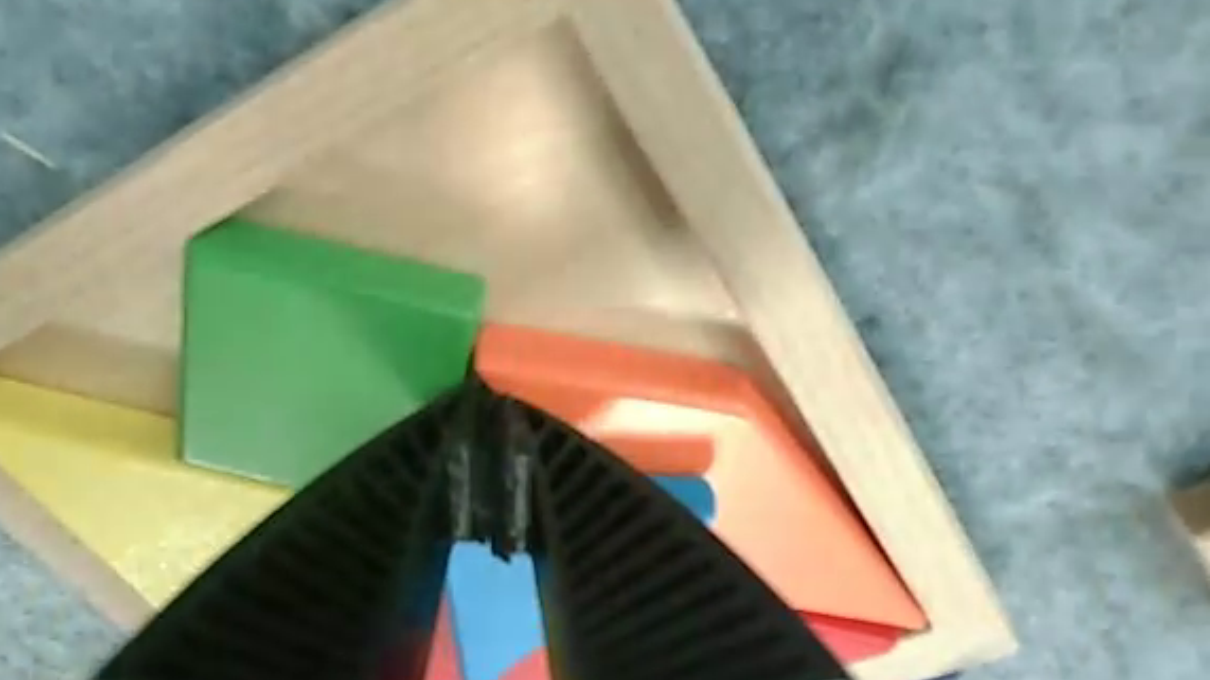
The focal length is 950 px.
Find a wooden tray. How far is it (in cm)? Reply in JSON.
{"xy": [524, 123], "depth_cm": 10.9}
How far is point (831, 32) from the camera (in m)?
0.103
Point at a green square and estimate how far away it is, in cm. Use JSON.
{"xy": [316, 340], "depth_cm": 11.7}
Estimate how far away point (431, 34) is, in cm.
9.8
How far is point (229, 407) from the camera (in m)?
0.123
